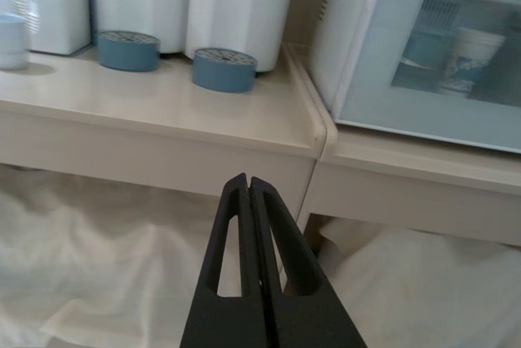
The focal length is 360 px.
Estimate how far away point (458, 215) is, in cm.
53.9
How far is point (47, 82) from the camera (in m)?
0.573
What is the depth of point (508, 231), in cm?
54.8
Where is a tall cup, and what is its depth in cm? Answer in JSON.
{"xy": [478, 45], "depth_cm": 51.7}
